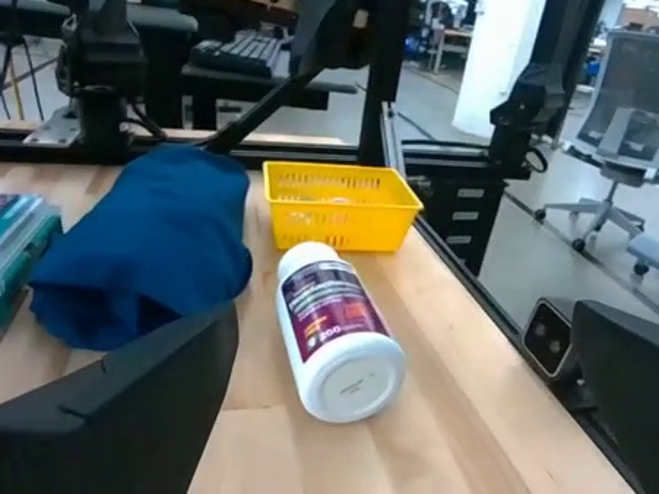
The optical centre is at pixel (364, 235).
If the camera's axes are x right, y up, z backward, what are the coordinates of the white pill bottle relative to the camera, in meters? (-0.010, -0.066, -0.258)
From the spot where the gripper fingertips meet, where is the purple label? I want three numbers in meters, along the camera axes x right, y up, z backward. (-0.032, -0.024, -0.176)
